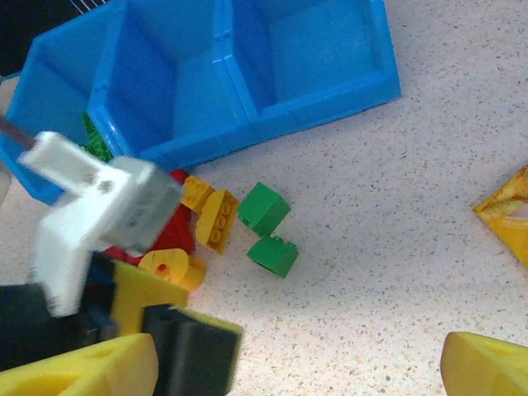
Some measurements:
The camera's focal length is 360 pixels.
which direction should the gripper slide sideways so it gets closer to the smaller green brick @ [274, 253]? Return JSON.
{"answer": "left"}
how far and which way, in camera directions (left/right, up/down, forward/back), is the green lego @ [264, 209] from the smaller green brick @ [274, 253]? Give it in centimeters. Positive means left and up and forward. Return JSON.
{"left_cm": 1.1, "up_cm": 4.1, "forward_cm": 2.0}
